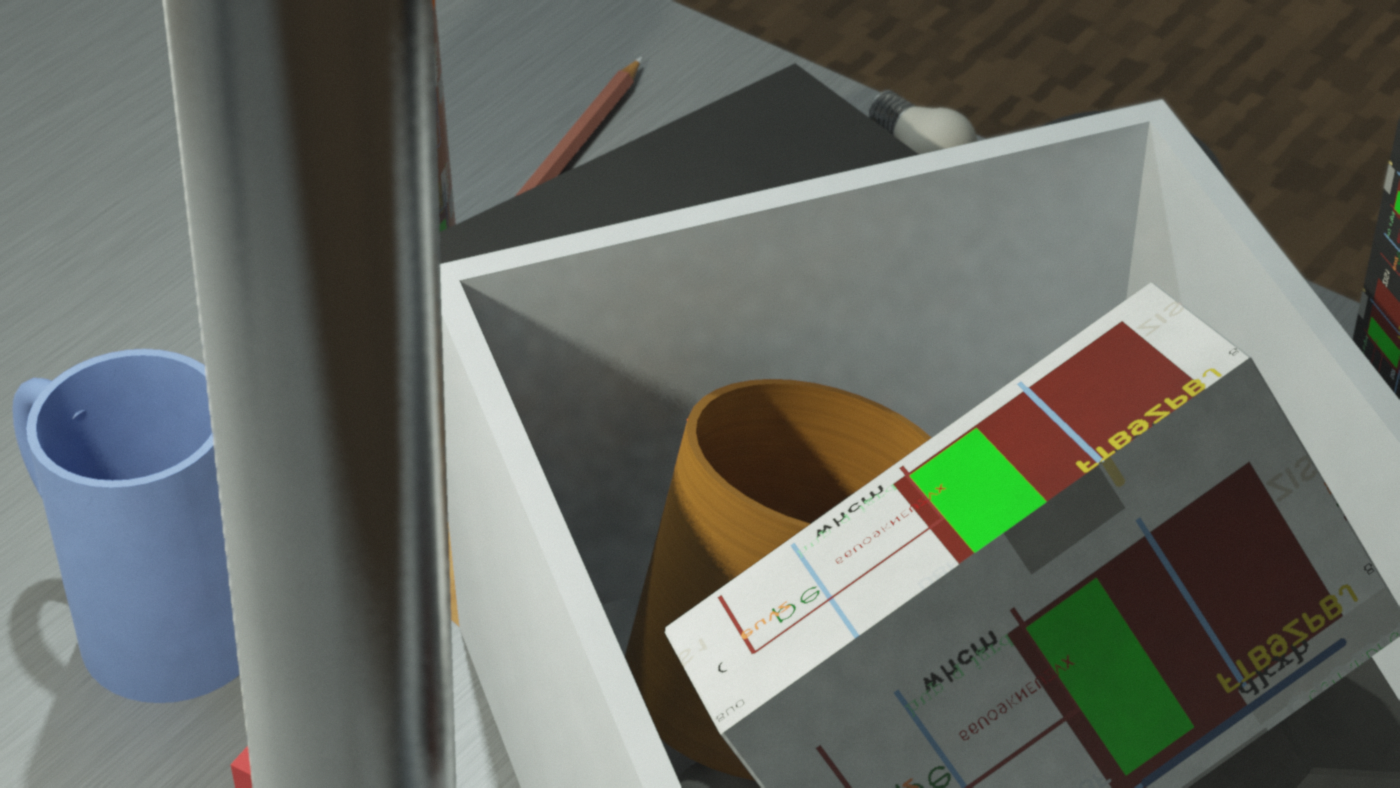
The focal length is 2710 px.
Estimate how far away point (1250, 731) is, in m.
0.702
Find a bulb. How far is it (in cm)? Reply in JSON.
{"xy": [921, 124], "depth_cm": 114.5}
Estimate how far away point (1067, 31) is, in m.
2.695
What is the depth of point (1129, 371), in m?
0.690
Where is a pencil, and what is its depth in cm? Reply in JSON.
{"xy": [583, 127], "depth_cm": 117.8}
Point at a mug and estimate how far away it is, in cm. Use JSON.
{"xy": [137, 529], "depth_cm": 89.4}
